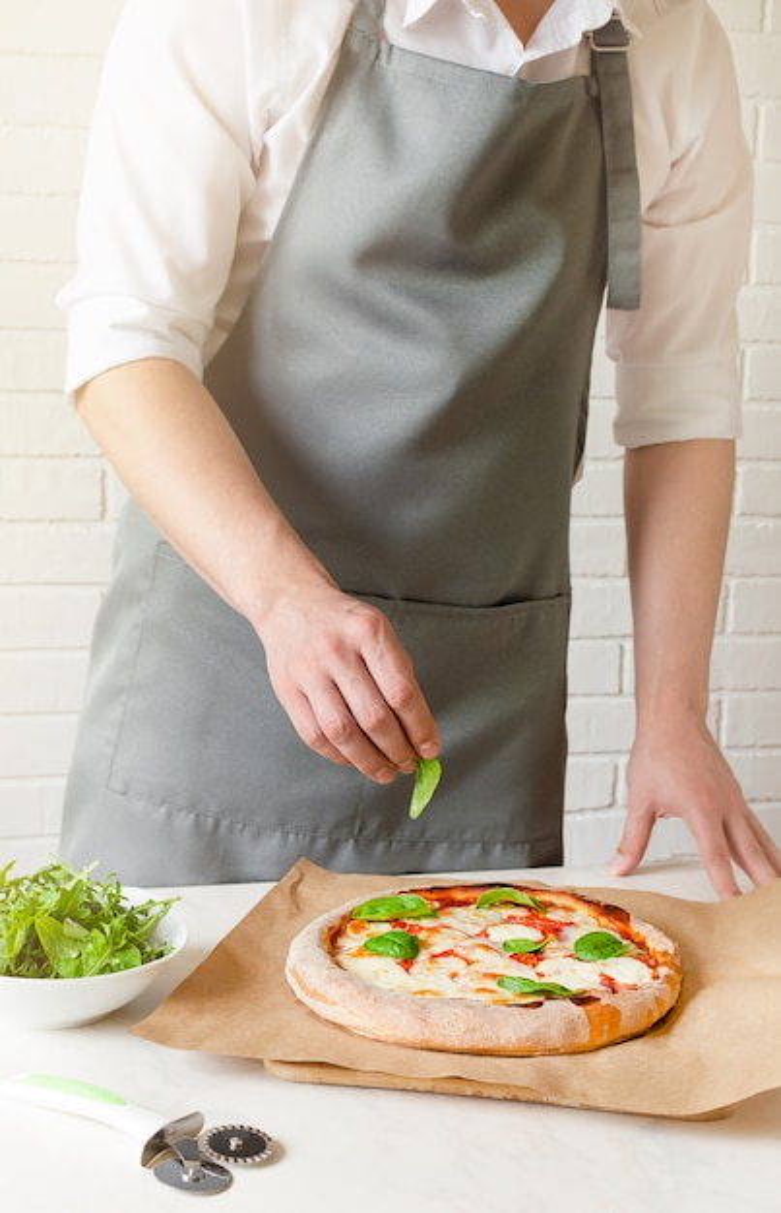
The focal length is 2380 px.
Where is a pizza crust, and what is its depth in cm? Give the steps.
Location: (479, 1016)
Endpoints: (293, 989), (669, 1008)
Size in pixels = √((669 - 293)² + (1008 - 989)²) = 376 px
Actual size ≈ 25.4 cm
Depth = focal length × actual size / size in pixels = 2380 × 25.4 / 376 = 160.8 cm
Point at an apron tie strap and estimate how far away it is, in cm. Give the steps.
Location: (617, 159)
Endpoints: (613, 16), (628, 311)
Size in pixels = √((628 - 613)² + (311 - 16)²) = 295 px
Actual size ≈ 26.9 cm
Depth = focal length × actual size / size in pixels = 2380 × 26.9 / 295 = 217.0 cm
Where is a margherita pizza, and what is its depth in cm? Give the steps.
Location: (485, 969)
Endpoints: (287, 962), (679, 977)
Size in pixels = √((679 - 287)² + (977 - 962)²) = 392 px
Actual size ≈ 28.1 cm
Depth = focal length × actual size / size in pixels = 2380 × 28.1 / 392 = 170.6 cm
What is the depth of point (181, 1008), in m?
1.643
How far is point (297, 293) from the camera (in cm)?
207.2
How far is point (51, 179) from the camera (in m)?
2.862
